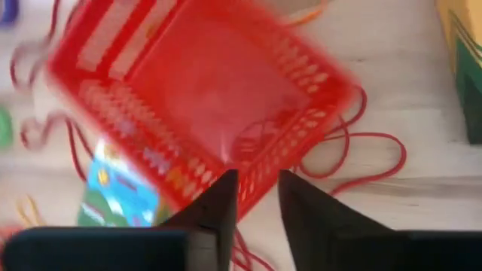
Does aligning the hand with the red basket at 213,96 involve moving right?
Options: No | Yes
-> No
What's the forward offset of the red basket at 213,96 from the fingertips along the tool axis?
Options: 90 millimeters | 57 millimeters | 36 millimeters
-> 90 millimeters
